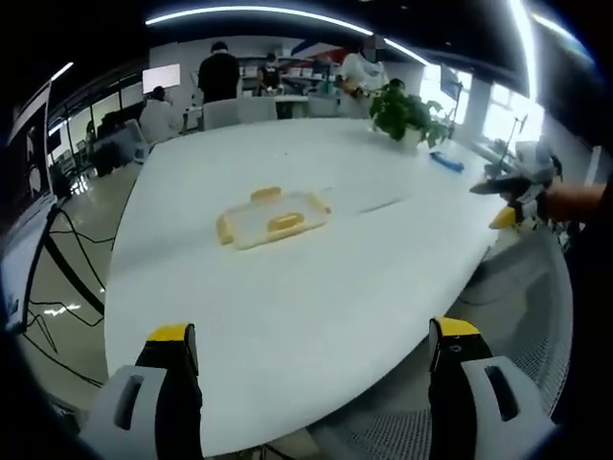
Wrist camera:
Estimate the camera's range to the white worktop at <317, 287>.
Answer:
Close to 26.3 cm.
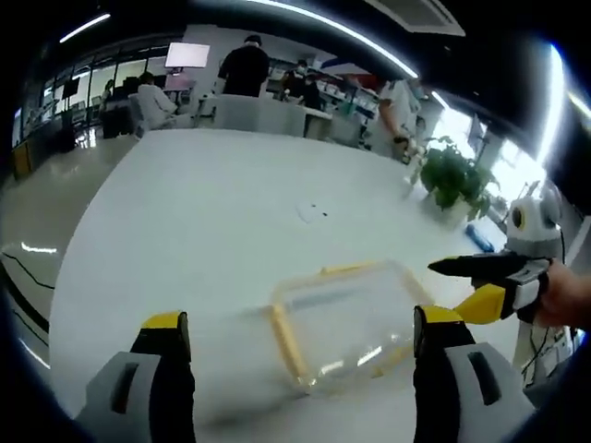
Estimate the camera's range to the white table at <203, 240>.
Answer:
Close to 26.4 cm.
